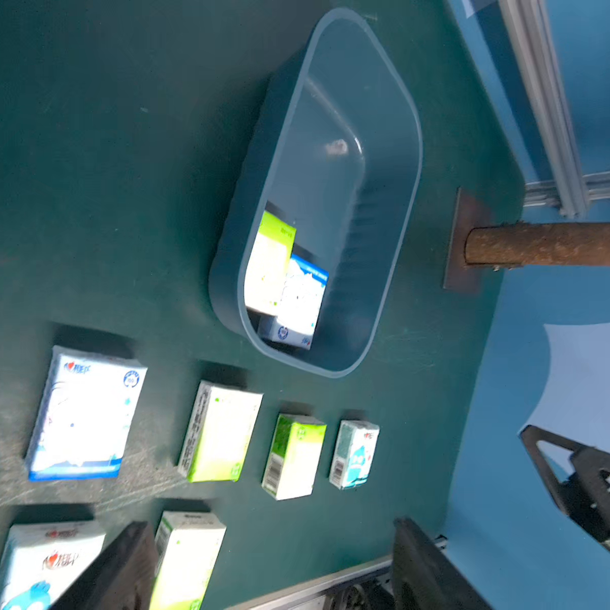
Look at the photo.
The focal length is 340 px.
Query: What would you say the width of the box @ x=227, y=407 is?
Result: Somewhere near 0.052 metres.
